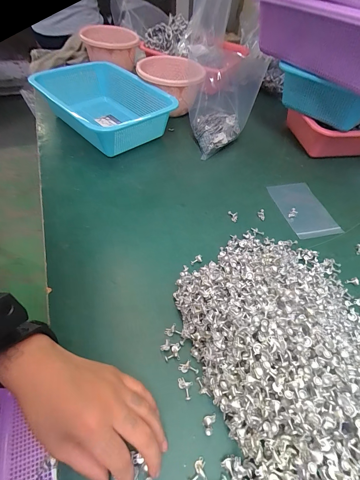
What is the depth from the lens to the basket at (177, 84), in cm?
55.1
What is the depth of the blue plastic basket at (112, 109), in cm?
50.2
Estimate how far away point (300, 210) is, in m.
0.424
